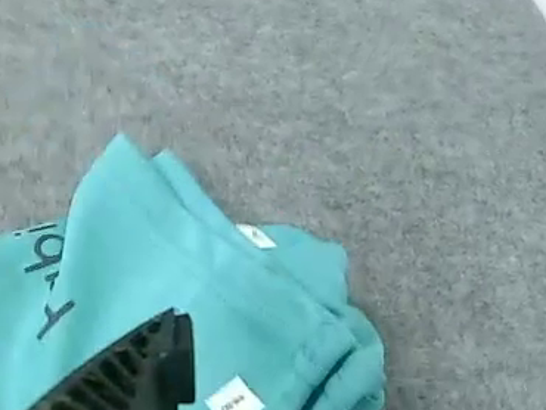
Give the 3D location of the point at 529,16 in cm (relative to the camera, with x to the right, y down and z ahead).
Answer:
(15.9, -11.7, 43.4)

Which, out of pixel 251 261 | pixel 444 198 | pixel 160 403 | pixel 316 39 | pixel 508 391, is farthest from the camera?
pixel 316 39

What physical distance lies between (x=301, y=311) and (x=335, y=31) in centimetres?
20.3

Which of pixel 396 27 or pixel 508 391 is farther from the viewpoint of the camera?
pixel 396 27

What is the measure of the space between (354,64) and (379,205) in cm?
9.3

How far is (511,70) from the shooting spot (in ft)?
1.331

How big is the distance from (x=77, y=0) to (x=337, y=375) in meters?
0.250

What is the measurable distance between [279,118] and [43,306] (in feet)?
0.520

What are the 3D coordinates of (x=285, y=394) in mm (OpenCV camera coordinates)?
(4, 66, 230)

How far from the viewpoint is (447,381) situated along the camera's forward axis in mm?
292

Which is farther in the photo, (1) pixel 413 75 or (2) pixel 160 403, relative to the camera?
(1) pixel 413 75

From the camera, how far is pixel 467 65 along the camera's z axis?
40.0 centimetres

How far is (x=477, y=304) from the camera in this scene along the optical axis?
316mm

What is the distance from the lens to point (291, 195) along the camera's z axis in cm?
32.6

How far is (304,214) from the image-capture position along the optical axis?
12.66 inches

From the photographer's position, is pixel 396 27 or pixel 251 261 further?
pixel 396 27

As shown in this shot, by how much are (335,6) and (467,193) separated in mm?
138

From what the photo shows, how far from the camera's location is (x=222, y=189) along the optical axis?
1.044ft

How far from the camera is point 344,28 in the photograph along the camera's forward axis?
0.395 m

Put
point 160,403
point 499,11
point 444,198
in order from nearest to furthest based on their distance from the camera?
1. point 160,403
2. point 444,198
3. point 499,11

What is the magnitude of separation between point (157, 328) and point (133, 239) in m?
0.143

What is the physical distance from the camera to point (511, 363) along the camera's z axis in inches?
11.96

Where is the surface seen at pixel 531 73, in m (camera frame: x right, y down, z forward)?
(0.152, -0.077, 0.409)
